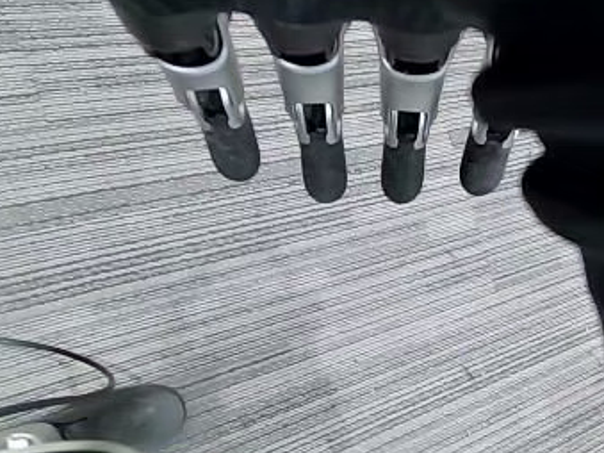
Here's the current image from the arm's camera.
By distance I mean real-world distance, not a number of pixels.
Prompt: Measure pixel x=302, y=380 to pixel x=221, y=88, straight line.
Response: approximately 0.485 m

Prompt: Out of pixel x=506, y=359 and pixel x=465, y=173, which one is the farther away?
Response: pixel x=506, y=359

Prompt: distance from camera to pixel x=302, y=380?
Response: approximately 0.582 m

Prompt: Measure the straight-line distance from pixel x=88, y=170 to pixel x=506, y=359.
Response: approximately 0.497 m

Prompt: How far into the scene is pixel x=88, y=170, counting from the camera?
Response: approximately 0.566 m

Prompt: Would pixel x=221, y=88 be more than 0.3 m from the camera in this shot?
Response: no

